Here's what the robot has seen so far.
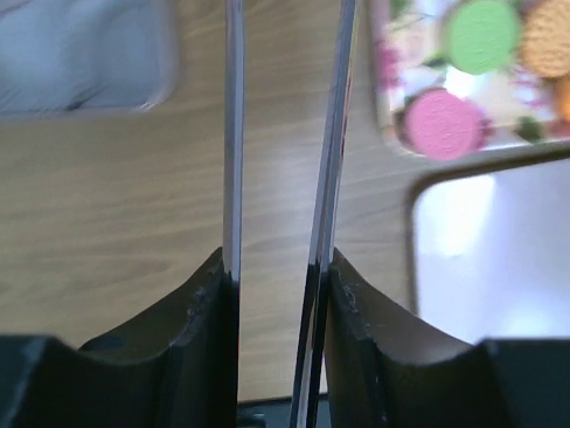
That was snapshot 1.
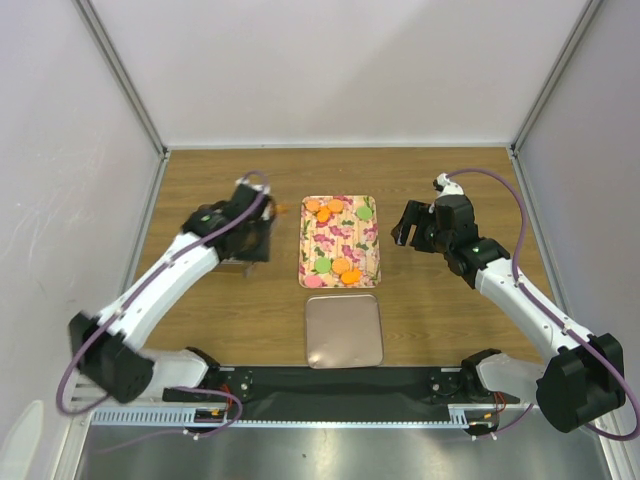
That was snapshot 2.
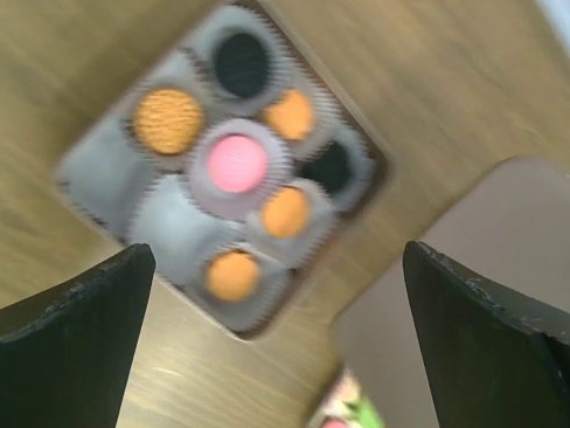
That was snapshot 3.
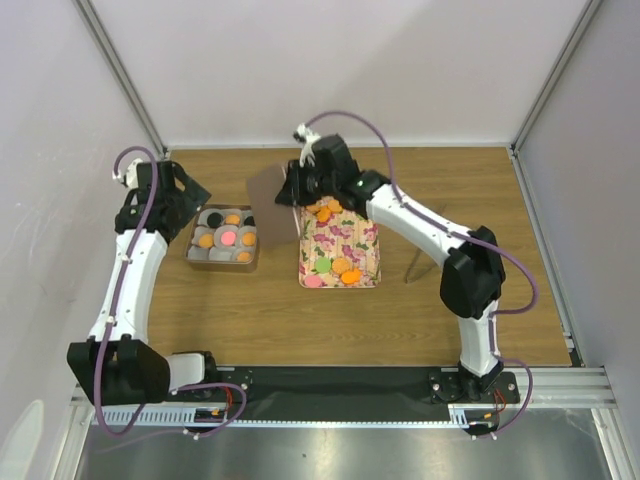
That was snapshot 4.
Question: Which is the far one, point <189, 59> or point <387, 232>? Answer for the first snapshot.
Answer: Point <387, 232>

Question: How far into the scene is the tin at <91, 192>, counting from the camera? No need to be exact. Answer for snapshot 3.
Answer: Approximately 318 millimetres

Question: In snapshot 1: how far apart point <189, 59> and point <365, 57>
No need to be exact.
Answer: Approximately 109 millimetres

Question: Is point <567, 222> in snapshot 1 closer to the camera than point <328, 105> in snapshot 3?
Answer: Yes

